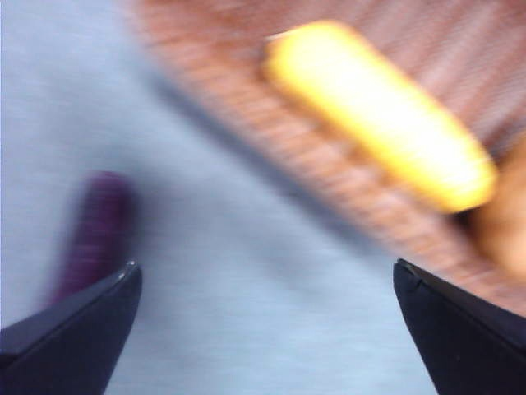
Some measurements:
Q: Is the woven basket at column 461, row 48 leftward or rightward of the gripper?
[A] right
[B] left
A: A
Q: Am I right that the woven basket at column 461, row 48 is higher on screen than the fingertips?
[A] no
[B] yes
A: B
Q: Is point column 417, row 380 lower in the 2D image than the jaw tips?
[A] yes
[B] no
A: A
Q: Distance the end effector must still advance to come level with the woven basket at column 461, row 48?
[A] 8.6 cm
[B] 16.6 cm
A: B
